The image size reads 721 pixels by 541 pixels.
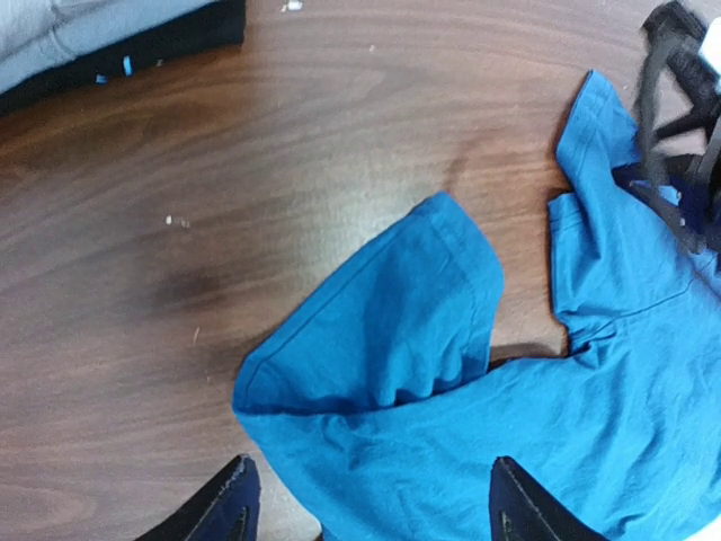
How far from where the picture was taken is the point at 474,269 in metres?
0.16

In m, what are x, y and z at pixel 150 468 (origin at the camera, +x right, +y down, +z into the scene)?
(-0.118, 0.100, 0.164)

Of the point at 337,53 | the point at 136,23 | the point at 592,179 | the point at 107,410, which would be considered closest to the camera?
the point at 136,23

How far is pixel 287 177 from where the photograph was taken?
0.18 m

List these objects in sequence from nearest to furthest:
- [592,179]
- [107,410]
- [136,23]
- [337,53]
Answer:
1. [136,23]
2. [107,410]
3. [337,53]
4. [592,179]

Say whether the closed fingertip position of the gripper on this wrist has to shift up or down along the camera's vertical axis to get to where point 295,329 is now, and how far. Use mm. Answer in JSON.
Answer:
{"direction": "up", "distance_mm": 30}

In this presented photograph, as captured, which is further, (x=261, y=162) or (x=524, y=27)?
(x=524, y=27)

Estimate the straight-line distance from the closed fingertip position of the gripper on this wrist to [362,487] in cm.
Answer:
8.8

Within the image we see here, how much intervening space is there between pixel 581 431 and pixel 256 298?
0.682ft

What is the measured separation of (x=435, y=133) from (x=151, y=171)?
5.98 inches

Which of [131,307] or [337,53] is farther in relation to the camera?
[337,53]

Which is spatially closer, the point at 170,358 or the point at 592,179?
the point at 170,358

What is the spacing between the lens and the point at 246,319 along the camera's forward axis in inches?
6.92

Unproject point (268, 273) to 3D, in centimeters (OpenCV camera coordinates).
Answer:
(-4.9, -0.4, 17.8)

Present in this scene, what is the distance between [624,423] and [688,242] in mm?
126

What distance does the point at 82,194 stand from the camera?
0.16 meters

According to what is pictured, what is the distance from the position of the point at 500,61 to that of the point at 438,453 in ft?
0.77

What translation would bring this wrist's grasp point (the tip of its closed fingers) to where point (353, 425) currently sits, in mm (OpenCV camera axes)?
(-9, 14, 76)

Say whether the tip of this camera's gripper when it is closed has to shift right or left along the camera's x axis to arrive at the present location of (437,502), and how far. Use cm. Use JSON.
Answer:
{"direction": "right", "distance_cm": 3.4}

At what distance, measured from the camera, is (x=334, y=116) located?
0.603 feet

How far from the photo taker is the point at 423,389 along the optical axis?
17.0 cm

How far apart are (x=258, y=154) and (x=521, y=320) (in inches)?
6.64

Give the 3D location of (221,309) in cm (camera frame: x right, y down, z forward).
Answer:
(-7.2, 1.3, 17.3)

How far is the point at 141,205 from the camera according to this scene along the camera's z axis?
16.4 centimetres

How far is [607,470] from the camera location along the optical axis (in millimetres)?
205

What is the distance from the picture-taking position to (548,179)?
21.0cm

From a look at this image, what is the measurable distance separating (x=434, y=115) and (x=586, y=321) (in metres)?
0.15
